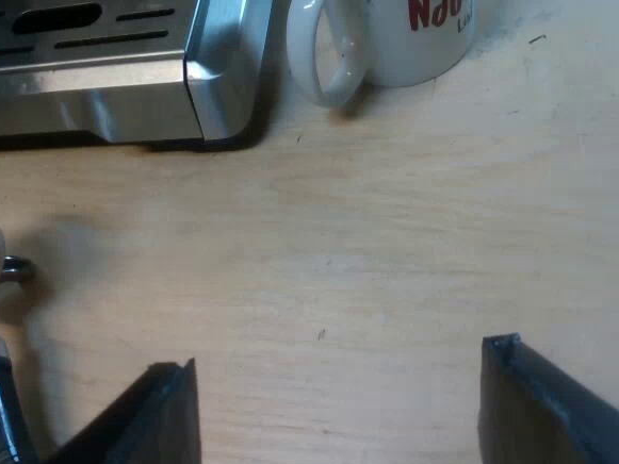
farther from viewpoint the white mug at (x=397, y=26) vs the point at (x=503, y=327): the white mug at (x=397, y=26)
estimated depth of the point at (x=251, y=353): 30.5 centimeters
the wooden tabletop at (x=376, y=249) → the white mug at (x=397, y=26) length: 11.3 centimeters
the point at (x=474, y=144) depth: 33.8 centimeters
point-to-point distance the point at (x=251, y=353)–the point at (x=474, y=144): 15.6 centimeters
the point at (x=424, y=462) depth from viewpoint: 26.3 centimeters
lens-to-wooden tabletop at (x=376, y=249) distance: 31.9 centimeters
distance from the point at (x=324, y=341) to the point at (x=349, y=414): 3.7 centimeters
